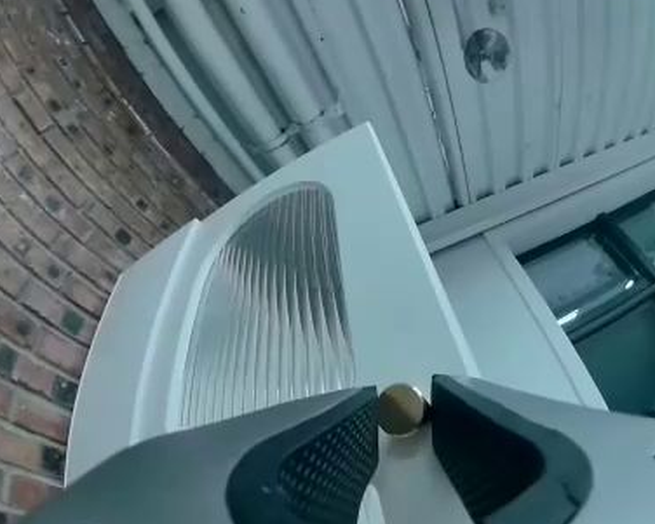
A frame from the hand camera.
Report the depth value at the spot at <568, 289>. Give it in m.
Approx. 1.312 m.

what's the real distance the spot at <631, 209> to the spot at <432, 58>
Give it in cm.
Approx. 200.3 cm.

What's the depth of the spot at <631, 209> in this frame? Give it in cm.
Approx. 116.3 cm.

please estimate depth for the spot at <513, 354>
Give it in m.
Approx. 1.081 m.

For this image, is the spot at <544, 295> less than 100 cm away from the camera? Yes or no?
No.

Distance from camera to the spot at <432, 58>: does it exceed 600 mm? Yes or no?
Yes.

